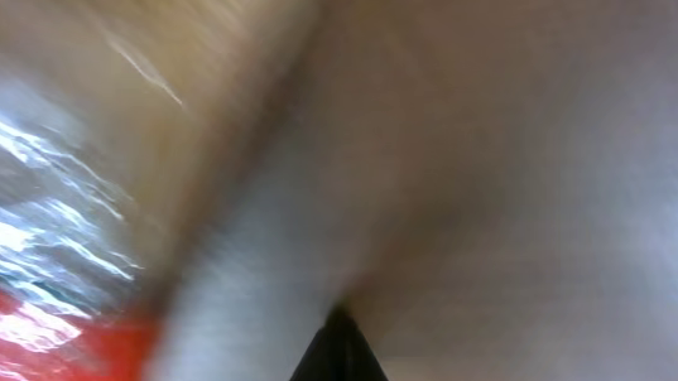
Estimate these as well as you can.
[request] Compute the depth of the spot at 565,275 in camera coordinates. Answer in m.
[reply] Around 0.082m.
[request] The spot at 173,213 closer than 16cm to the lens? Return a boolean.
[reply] true
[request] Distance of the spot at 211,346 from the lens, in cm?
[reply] 10.9cm from the camera.
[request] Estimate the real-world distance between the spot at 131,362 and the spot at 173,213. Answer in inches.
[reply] 2.1in
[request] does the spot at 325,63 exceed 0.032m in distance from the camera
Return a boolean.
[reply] true
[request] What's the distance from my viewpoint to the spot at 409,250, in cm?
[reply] 8.6cm from the camera.
